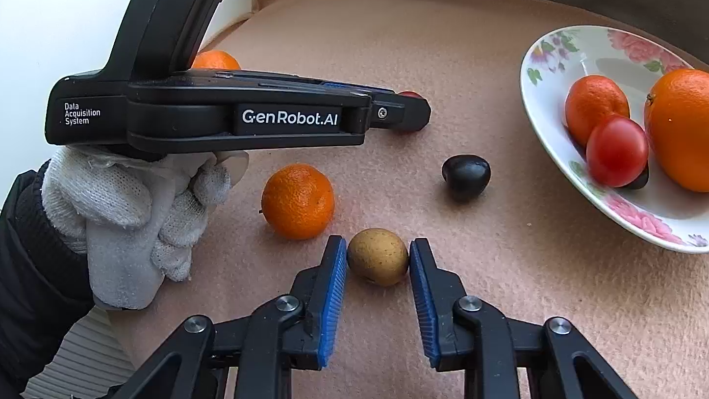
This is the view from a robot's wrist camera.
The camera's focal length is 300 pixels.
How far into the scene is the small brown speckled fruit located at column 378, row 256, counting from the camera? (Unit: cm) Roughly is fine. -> 12 centimetres.
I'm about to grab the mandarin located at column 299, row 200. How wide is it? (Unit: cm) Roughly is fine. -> 4 centimetres.
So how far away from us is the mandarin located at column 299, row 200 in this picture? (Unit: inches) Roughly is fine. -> 5 inches.
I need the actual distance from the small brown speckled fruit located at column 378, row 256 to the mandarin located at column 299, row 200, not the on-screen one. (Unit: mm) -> 45 millimetres.
